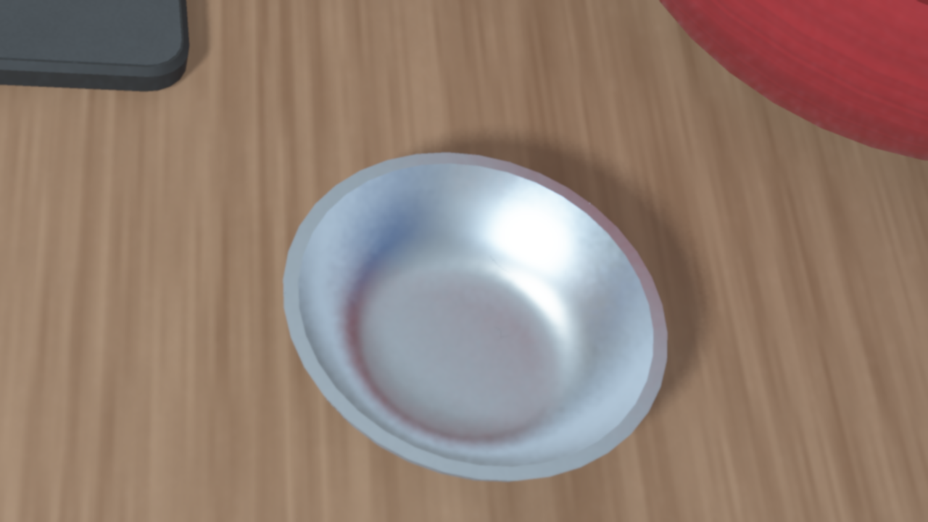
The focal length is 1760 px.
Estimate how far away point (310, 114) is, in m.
0.40
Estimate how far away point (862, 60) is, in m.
0.36
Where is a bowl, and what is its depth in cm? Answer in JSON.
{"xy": [475, 317], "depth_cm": 37.2}
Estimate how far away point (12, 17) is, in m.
0.39
